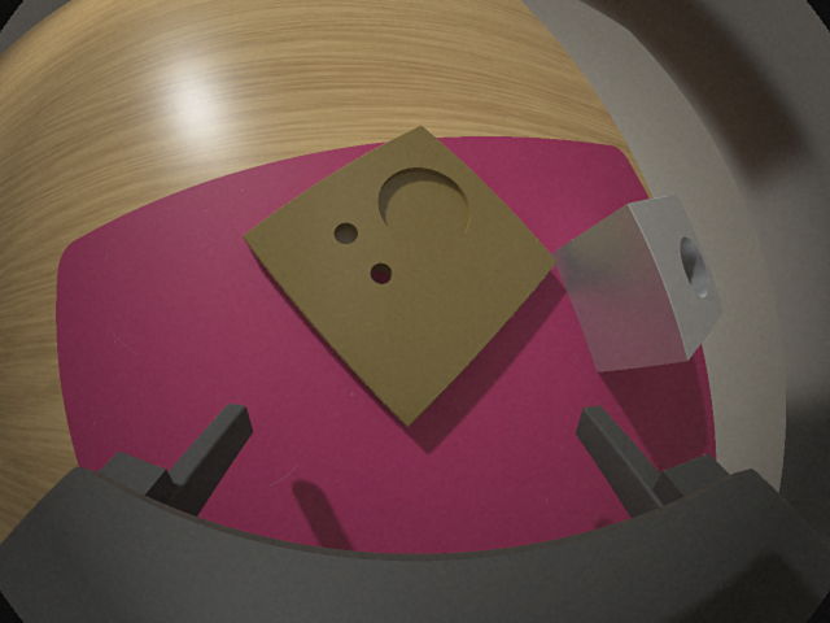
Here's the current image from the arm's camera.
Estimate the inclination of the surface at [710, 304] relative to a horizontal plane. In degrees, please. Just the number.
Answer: 1
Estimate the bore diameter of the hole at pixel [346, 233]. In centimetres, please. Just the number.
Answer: 1
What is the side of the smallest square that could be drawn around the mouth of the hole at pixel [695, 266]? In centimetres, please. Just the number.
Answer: 3
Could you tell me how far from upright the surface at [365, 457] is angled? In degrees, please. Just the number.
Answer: 90
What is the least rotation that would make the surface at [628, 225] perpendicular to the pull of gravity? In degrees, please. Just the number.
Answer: 90
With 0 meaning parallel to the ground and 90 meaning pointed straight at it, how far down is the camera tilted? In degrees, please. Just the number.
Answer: 72
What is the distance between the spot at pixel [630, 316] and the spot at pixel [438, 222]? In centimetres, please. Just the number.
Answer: 9
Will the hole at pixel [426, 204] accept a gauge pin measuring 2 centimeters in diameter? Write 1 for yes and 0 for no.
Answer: 1
